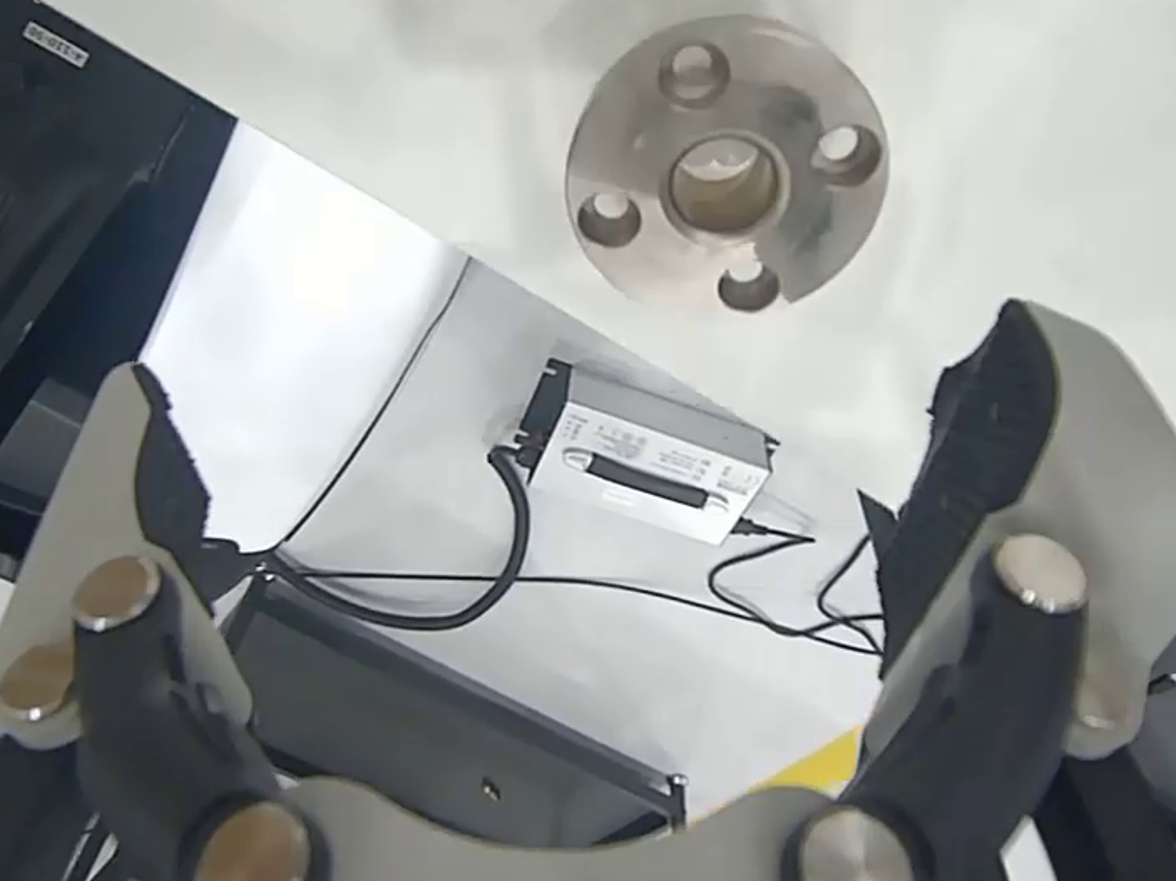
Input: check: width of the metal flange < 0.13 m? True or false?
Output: true
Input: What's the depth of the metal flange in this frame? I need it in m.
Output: 0.140
